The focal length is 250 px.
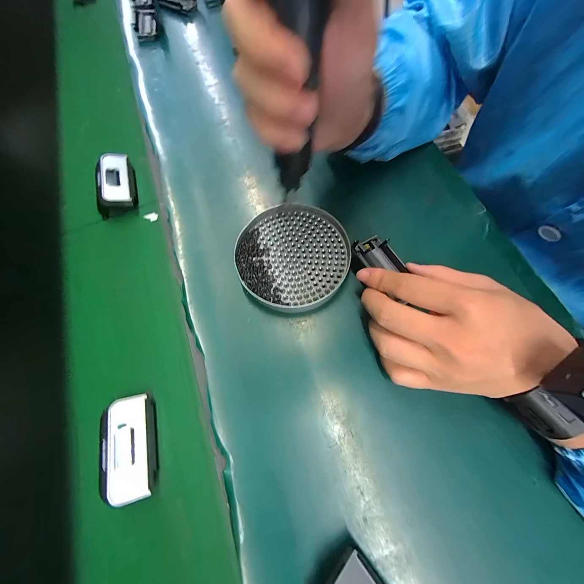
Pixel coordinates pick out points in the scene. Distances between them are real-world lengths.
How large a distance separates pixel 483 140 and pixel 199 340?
39.3 centimetres

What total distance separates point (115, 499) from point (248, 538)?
104 mm

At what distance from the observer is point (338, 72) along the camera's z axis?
0.159 meters

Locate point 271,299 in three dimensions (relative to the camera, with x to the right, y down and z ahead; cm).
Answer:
(-2.0, 0.8, 24.4)

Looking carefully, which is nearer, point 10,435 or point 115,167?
point 115,167

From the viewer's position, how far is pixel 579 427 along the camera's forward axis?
0.540ft

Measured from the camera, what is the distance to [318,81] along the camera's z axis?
0.162m

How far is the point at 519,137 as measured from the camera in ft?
0.827

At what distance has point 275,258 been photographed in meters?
0.261

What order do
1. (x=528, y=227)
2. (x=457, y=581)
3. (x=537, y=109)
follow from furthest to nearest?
1. (x=528, y=227)
2. (x=537, y=109)
3. (x=457, y=581)

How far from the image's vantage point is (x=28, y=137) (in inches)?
29.22

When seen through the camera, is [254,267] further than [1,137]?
No

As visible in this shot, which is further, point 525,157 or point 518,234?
point 518,234

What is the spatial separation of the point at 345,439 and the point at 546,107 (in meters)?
0.341

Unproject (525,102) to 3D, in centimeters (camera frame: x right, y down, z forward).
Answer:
(22.2, -18.1, 24.1)

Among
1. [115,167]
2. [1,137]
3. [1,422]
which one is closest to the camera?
[115,167]

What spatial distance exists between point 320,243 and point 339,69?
0.139 metres

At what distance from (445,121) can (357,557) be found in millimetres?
435

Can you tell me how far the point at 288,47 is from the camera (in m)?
0.137

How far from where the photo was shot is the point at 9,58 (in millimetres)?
732

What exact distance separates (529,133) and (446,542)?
1.190ft

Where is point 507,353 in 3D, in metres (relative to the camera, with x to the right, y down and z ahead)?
(0.143, 0.041, 0.167)

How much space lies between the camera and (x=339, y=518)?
19.5 centimetres
